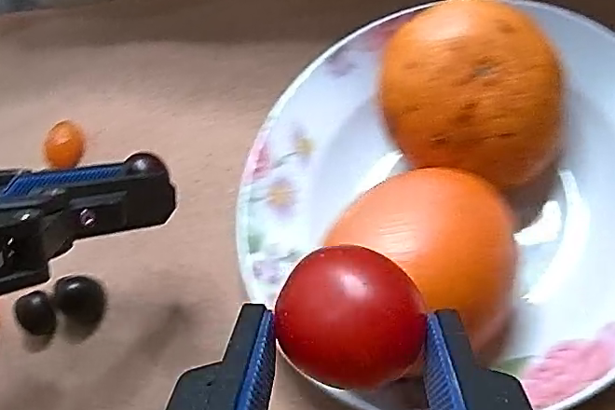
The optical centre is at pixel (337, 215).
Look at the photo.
Determine the vector, in inches, from the camera's origin to the mandarin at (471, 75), with components along x forward, y left, z up.

7.5, -1.7, 1.4

